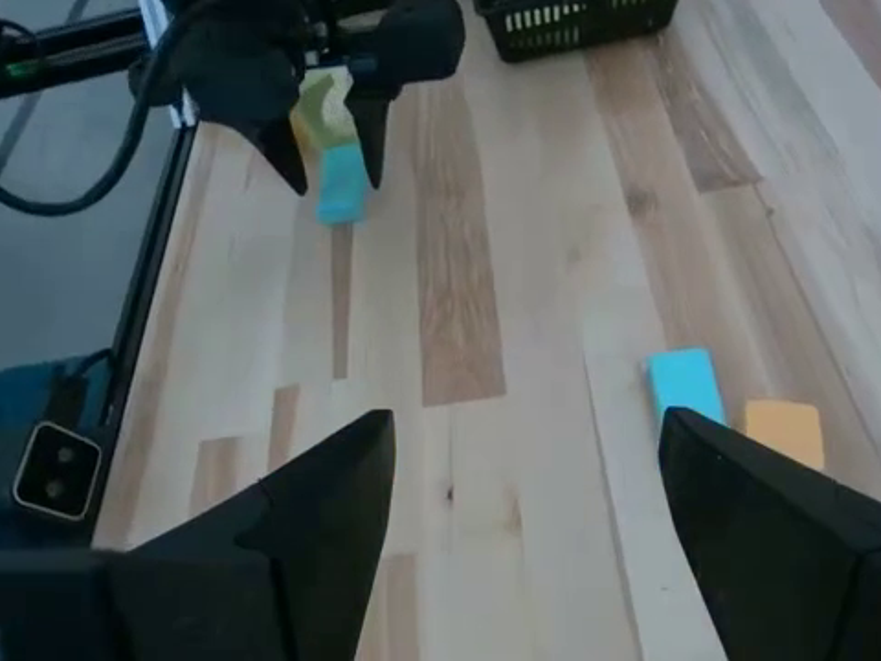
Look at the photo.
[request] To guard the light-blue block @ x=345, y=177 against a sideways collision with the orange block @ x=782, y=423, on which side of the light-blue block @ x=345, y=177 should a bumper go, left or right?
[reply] right
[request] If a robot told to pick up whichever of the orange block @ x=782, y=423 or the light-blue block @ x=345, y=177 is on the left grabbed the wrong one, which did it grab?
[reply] the orange block
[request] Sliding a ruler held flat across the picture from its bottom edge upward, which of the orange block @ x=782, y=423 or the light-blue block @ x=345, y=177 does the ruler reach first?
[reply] the orange block
